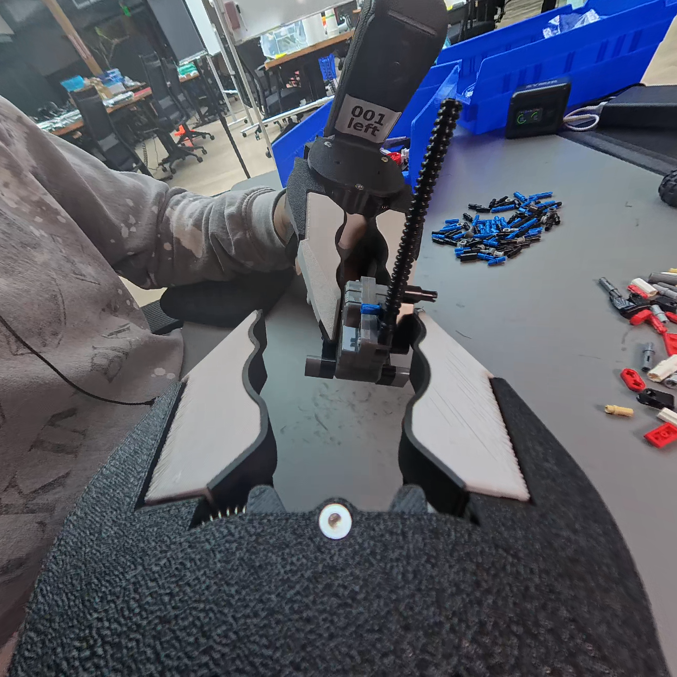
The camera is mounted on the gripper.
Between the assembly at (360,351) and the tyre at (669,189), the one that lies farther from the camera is the tyre.
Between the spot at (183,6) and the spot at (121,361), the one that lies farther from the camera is the spot at (183,6).
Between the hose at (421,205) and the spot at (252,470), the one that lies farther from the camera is the hose at (421,205).
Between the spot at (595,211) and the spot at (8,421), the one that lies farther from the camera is the spot at (595,211).
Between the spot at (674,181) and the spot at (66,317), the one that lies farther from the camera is the spot at (674,181).
